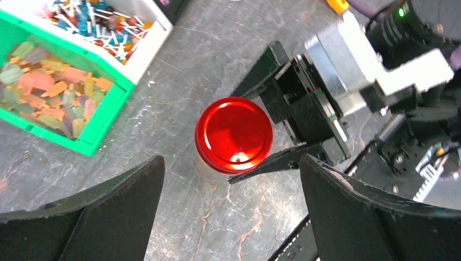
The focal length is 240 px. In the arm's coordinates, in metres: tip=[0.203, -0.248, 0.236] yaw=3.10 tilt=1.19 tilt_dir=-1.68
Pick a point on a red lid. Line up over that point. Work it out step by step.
Red lid: pixel (234, 128)
Going straight down, the gripper lands at: (210, 186)
Offset right in the picture ≈ 0.008 m
Offset up in the picture ≈ 0.031 m
Picture right, in the arm's axes = (cos(yaw), sin(yaw)) = (cos(3.10), sin(3.10)) = (-0.999, 0.042)
Picture up, in the arm's axes = (-sin(yaw), cos(yaw)) = (-0.042, -0.999)
Move = offset right × picture right + offset up × picture up = 0.008 × (-0.999, 0.042) + 0.031 × (-0.042, -0.999) = (-0.009, -0.031) m
New position = tip + move = (0.203, -0.248) + (-0.009, -0.031) = (0.194, -0.279) m
Length of the move = √((-0.009)² + (-0.031)²) = 0.032 m
Lined up before the move (within 0.02 m)? 0.032 ≥ 0.02, so no
